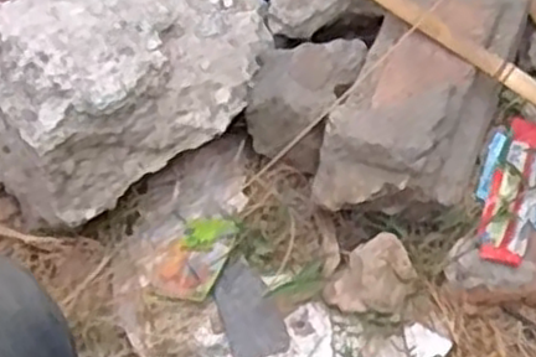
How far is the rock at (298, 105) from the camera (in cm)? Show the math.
Edges: (331, 40), (273, 160)
Actual span ≈ 15.1 cm
Span in pixels = sqrt((331 - 273)^2 + (160 - 40)^2) = 133 px
Focal length ≈ 850 px
Distance from the camera = focal length * actual span / span in pixels = 850 * 15.1 / 133 = 96.5 cm
